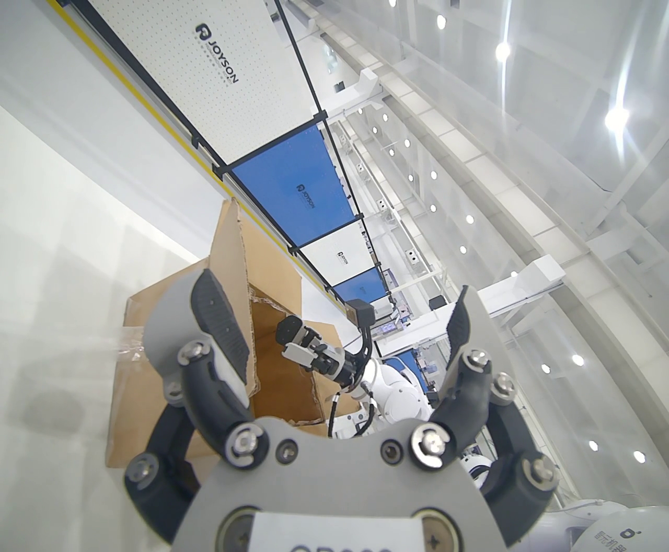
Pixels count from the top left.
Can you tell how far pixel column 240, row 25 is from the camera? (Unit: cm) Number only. 155.6
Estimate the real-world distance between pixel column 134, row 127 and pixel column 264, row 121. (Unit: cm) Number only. 97.7
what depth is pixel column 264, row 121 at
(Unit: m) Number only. 2.089
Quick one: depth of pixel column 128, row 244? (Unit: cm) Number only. 42.7
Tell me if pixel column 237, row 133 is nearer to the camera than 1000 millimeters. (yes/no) No
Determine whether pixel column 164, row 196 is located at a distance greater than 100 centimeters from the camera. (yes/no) Yes
